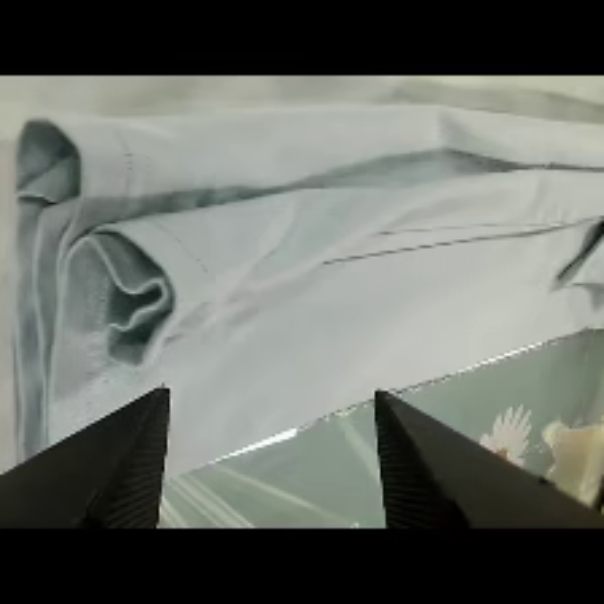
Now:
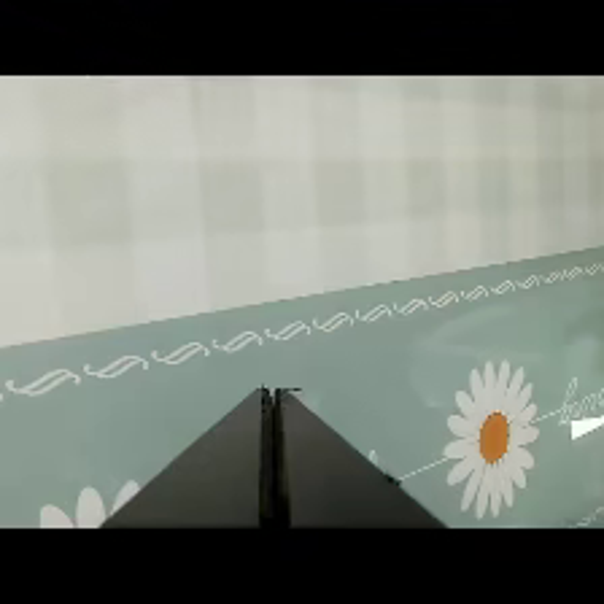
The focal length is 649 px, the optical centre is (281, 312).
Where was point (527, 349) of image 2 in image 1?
[541, 397]
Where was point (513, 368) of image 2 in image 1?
[528, 413]
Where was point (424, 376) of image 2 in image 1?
[469, 425]
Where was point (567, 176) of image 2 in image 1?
out of view
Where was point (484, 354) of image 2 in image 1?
[512, 404]
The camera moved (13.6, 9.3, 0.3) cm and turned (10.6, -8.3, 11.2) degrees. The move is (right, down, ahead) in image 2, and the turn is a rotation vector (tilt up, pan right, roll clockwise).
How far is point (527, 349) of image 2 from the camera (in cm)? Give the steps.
Match in image 1: (541, 397)
Lens distortion: small
Without the rotation = (541, 397) rotated by (-10.6, 8.3, -11.2) degrees = (696, 465)
Parallax in x = 696 - 527 = 169 px
Pixels from centre = 696 - 281 = 415 px
Depth = (focal length * move right - pixels from centre * move ahead) / parallax = (649 * 13.6 - 415 * 0.3) / 169 = (8826.4 - 124.5) / 169 = 8701.9 / 169 = 51.5 cm
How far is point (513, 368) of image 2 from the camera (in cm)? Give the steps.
Match in image 1: (528, 413)
Lens distortion: small
Without the rotation = (528, 413) rotated by (-10.6, 8.3, -11.2) degrees = (686, 486)
Parallax in x = 686 - 513 = 173 px
Pixels from centre = 686 - 281 = 405 px
Depth = (focal length * move right - pixels from centre * move ahead) / parallax = (649 * 13.6 - 405 * 0.3) / 173 = (8826.4 - 121.5) / 173 = 8704.9 / 173 = 50.3 cm
